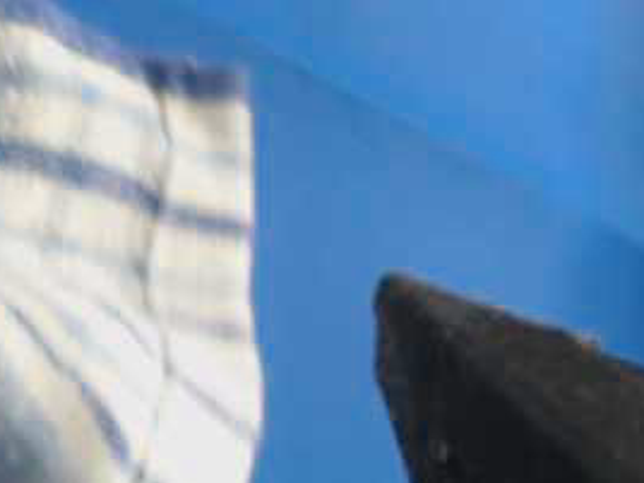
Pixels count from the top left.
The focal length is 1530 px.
Comparing how far the spot at (484, 364) and the spot at (260, 455) are from the camera, the nearer is the spot at (484, 364).
In this image, the depth of the spot at (13, 222) is roughly 229mm.
Relative to the camera, the spot at (489, 467) sits at a depth of 131mm.
From where the picture was taken, the spot at (191, 222) is about 247mm away.
In the real scene, the spot at (489, 467) and the spot at (484, 364) are separated by 9mm, point to point.
The camera's distance to the spot at (251, 246) comes out to 255mm.
Along the camera's viewing axis, the spot at (279, 130) is 282mm out.
